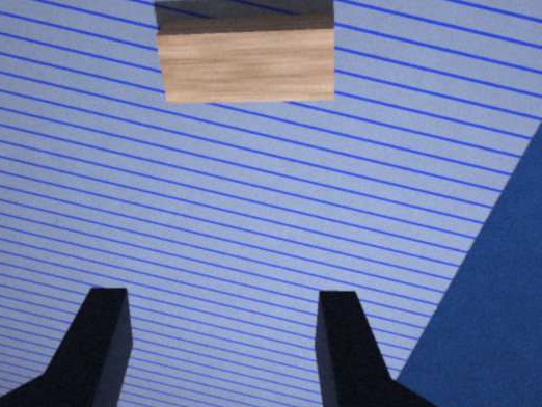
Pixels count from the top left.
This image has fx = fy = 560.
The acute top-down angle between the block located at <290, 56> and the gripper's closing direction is 5°.
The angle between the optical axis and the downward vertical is 36°.
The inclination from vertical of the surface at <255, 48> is 90°.
